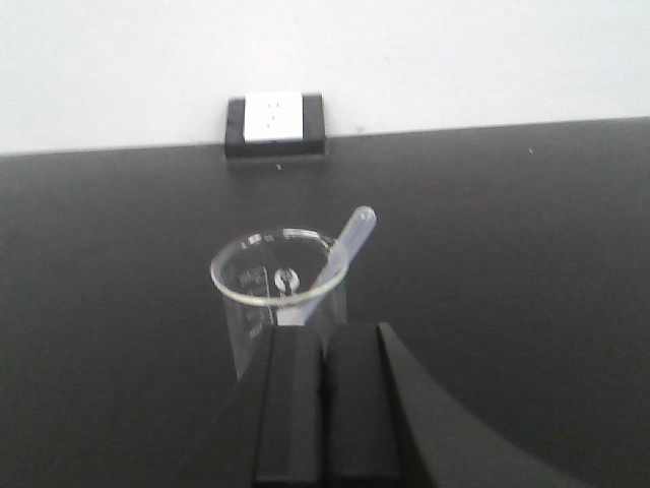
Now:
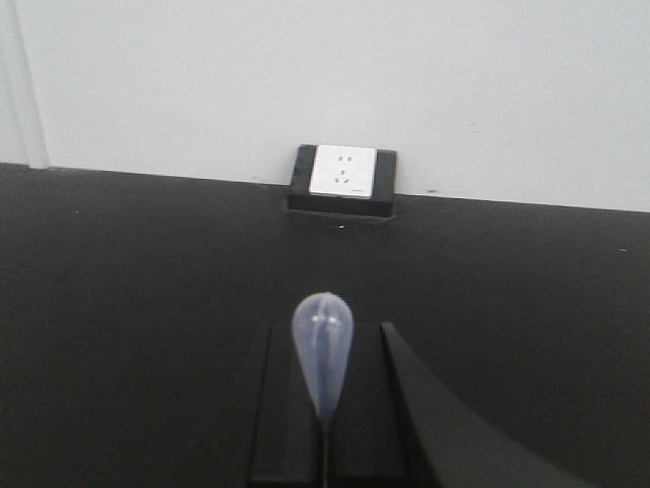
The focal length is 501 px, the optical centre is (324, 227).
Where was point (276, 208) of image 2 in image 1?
[215, 160]
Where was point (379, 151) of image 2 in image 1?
[304, 95]
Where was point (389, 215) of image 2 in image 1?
[322, 152]
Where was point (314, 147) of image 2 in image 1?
[243, 99]
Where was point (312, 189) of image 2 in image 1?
[246, 137]
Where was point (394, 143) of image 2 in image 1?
[317, 86]
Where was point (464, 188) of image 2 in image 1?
[388, 122]
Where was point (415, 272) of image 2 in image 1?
[349, 191]
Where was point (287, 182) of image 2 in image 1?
[222, 134]
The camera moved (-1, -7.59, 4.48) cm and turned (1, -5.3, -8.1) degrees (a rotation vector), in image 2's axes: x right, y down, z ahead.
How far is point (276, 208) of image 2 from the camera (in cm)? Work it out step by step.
In image 1: (215, 160)
Lens distortion: small
With the camera's turn undone = (215, 160) rotated by (-1, 5.3, 8.1) degrees = (272, 159)
Disparity in y = 159 - 208 = -49 px
Pixels from centre = 159 - 227 = -68 px
Depth = (focal length * move down - pixels from centre * move ahead) / disparity = (501 * (-7.59) - (-68) * 4.48) / (-49) = (-3802.59 - (-304.64)) / (-49) = -3497.95 / (-49) = 71.4 cm
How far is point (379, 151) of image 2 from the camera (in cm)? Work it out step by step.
In image 1: (304, 95)
Lens distortion: small
With the camera's turn undone = (304, 95) rotated by (-1, 5.3, 8.1) degrees = (368, 106)
Disparity in y = 106 - 151 = -45 px
Pixels from centre = 106 - 227 = -121 px
Depth = (focal length * move down - pixels from centre * move ahead) / disparity = (501 * (-7.59) - (-121) * 4.48) / (-45) = (-3802.59 - (-542.08)) / (-45) = -3260.51 / (-45) = 72.5 cm
